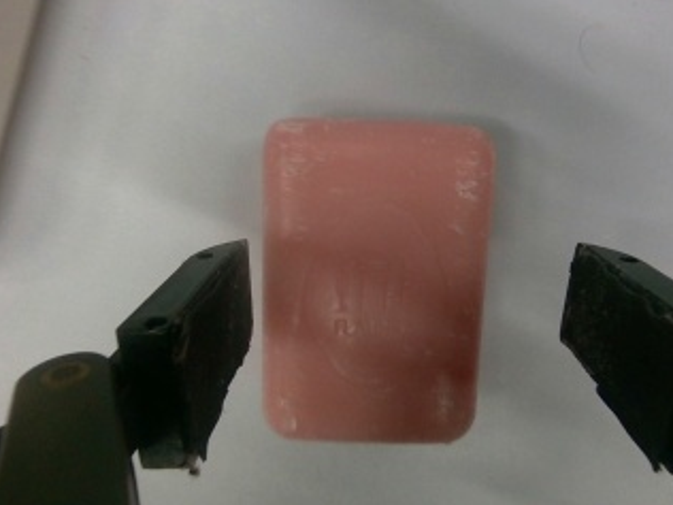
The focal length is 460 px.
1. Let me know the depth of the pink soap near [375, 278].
Its depth is about 10.5cm.
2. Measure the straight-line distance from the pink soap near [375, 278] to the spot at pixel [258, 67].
Just about 6.6cm.
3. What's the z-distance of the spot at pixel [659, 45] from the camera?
Its depth is about 12.2cm.
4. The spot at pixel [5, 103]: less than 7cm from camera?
no
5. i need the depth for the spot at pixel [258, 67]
12.5cm, roughly.
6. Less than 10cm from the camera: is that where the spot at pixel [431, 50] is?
no
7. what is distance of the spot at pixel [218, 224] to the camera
I'd say 13.3cm.
